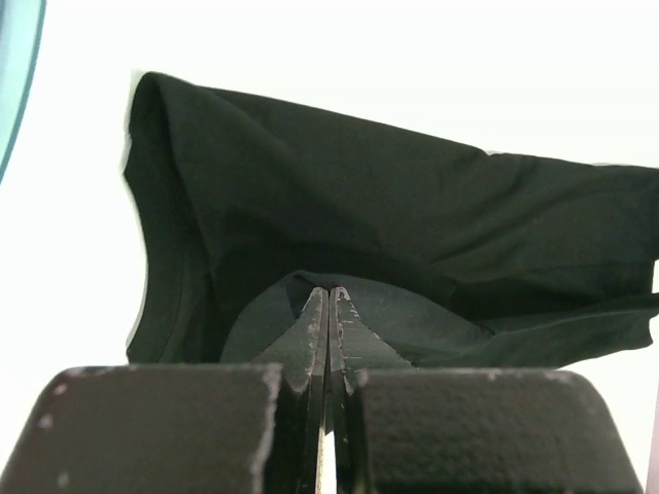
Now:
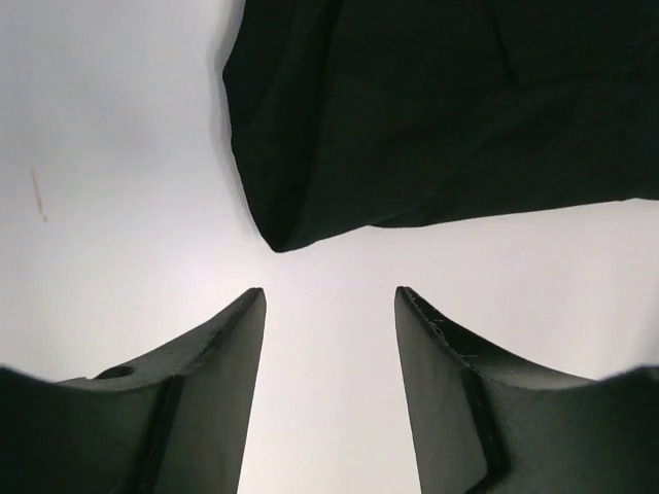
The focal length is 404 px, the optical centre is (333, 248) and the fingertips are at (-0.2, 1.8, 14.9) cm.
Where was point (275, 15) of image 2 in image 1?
[164, 316]
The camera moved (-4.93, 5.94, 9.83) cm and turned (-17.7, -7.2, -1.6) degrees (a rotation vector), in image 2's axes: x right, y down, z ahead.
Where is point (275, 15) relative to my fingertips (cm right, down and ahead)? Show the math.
Match in image 1: (164, 316)
Lens distortion: small
Without the rotation = (164, 316) rotated by (17.7, 7.2, 1.6) degrees = (222, 186)
Shift in y = 186 - 15 = 171 px
Pixels from centre = 186 - 248 = -62 px
Depth = (focal length * move down - pixels from centre * move ahead) / shift = (404 * 5.94 - (-62) * 9.83) / 171 = (2399.76 - (-609.46)) / 171 = 3009.22 / 171 = 17.6 cm
Right of the camera ~ -2.6 cm
Down from the camera ~ -10.3 cm
Offset = (right, down, depth) - fingertips = (-2.6, -10.3, 17.6) - (-0.2, 1.8, 14.9) = (-2.4, -12.1, 2.7) cm
Would closing now pinch that exact spot? no
